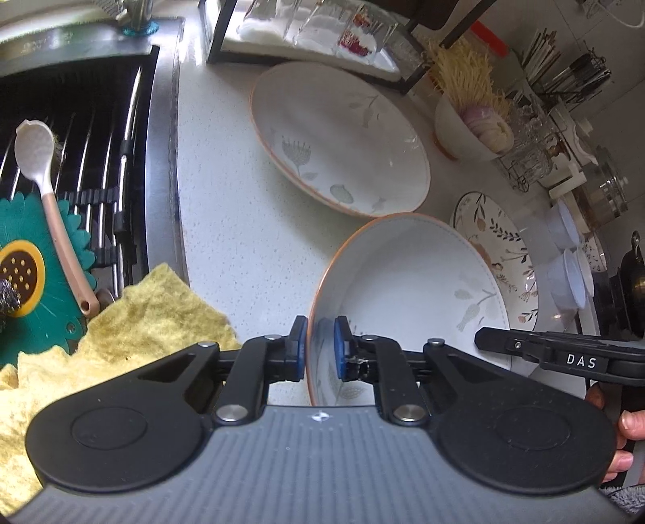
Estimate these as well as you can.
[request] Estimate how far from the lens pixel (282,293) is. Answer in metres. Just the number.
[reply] 0.205
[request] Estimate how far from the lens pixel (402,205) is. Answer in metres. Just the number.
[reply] 0.256
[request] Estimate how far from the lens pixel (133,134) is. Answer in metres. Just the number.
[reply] 0.206
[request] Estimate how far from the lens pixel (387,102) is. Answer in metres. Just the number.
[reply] 0.302
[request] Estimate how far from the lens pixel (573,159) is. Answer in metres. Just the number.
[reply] 0.508
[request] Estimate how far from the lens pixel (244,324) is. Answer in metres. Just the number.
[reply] 0.185
